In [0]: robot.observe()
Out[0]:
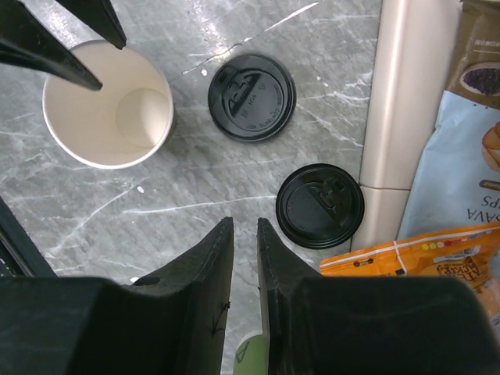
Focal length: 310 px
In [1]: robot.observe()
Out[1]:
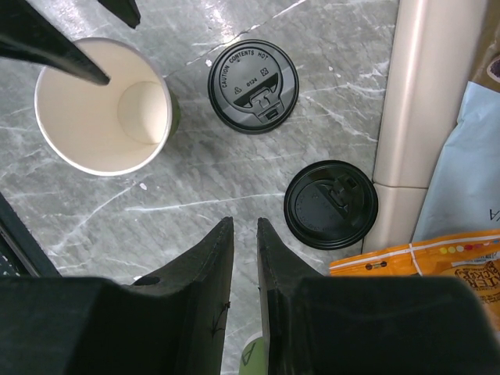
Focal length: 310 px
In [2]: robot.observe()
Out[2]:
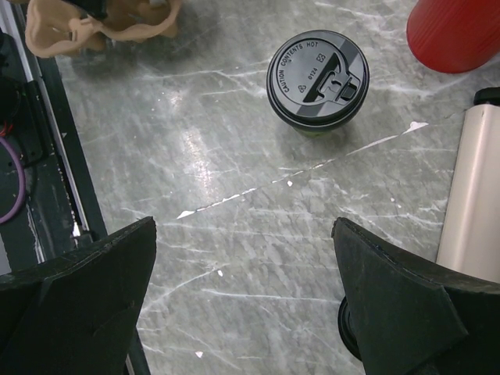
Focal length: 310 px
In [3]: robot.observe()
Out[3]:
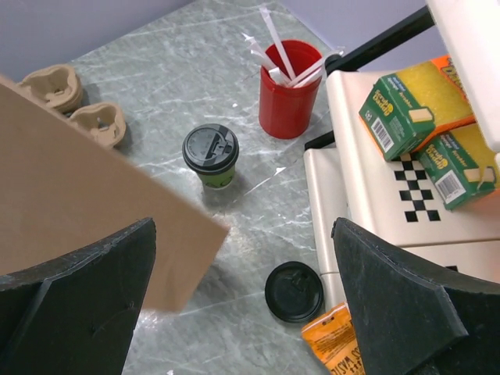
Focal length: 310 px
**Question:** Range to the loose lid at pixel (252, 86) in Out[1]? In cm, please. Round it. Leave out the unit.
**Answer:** 29

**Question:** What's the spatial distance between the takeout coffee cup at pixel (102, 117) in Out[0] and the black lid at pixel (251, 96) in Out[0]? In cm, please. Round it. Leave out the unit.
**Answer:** 14

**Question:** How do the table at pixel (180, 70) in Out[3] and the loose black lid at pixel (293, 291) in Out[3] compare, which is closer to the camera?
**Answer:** loose black lid

